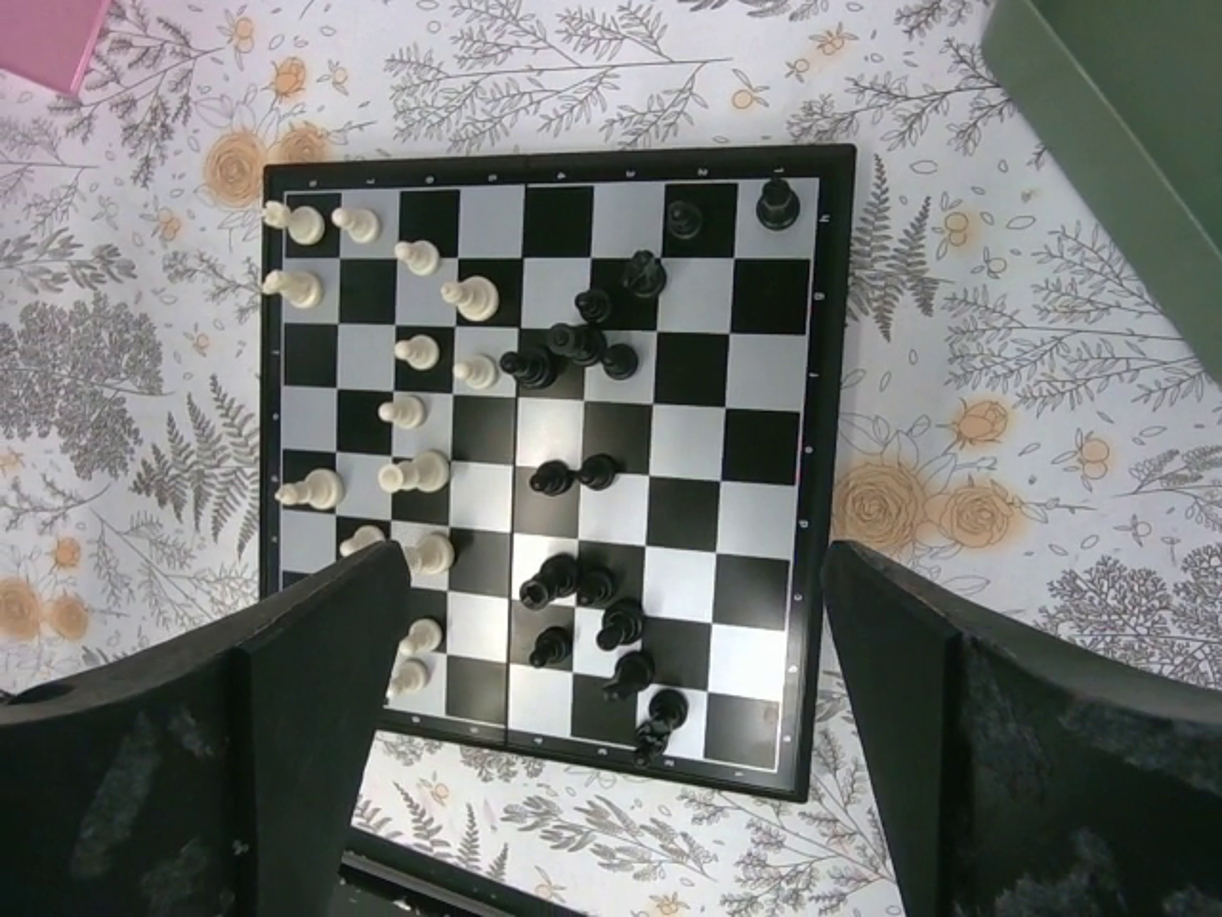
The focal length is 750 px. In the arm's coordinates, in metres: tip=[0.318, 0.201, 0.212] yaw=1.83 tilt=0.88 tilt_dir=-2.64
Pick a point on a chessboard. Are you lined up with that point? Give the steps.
Chessboard: pixel (701, 539)
Spot straight below the gripper: (730, 503)
Gap right in the image: about -0.013 m
Gap up in the image: about -0.016 m
Image right, in the arm's axes = (cos(yaw), sin(yaw)) = (cos(1.83), sin(1.83)) = (-0.256, 0.967)
Image up, in the arm's axes = (-sin(yaw), cos(yaw)) = (-0.967, -0.256)
Move = gap right * image right + gap up * image up = -0.013 * (-0.256, 0.967) + (-0.016) * (-0.967, -0.256) = (0.019, -0.008) m
New position = tip + move = (0.318, 0.201) + (0.019, -0.008) = (0.337, 0.193) m
Length of the move = sqrt(0.019^2 + (-0.008)^2) = 0.021 m
Lined up (within 0.02 m)? 0.021 >= 0.02, so no
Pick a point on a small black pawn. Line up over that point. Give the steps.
Small black pawn: pixel (625, 616)
Spot straight below the gripper: (730, 503)
Gap right in the image: about -0.045 m
Gap up in the image: about -0.050 m
Image right, in the arm's axes = (cos(yaw), sin(yaw)) = (cos(1.83), sin(1.83)) = (-0.256, 0.967)
Image up, in the arm's axes = (-sin(yaw), cos(yaw)) = (-0.967, -0.256)
Move = gap right * image right + gap up * image up = -0.045 * (-0.256, 0.967) + (-0.050) * (-0.967, -0.256) = (0.060, -0.031) m
New position = tip + move = (0.318, 0.201) + (0.060, -0.031) = (0.378, 0.170) m
Length of the move = sqrt(0.060^2 + (-0.031)^2) = 0.068 m
Lined up already (within 0.02 m)? 0.068 >= 0.02, so no
